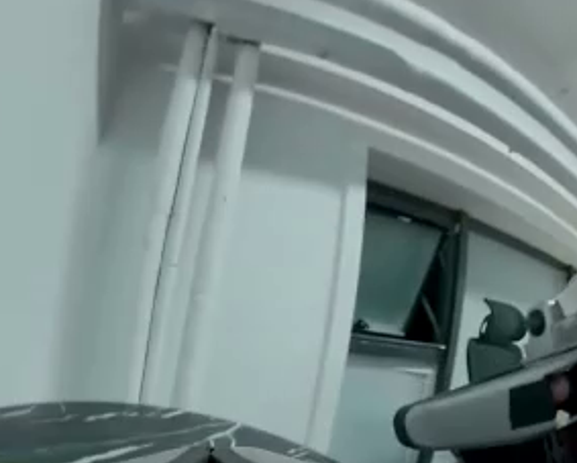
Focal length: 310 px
Work out whether the point at (429, 107) or the point at (180, 162) is the more distant one. Answer: the point at (429, 107)
Work out whether the point at (398, 164) or the point at (264, 19) is the more distant one. Answer: the point at (398, 164)
Work out whether the point at (215, 400) or the point at (180, 345) is the more distant one. Answer: the point at (215, 400)
distance camera the point at (423, 192)
[inches] Say it as you would aloud. Answer: seventy-one inches
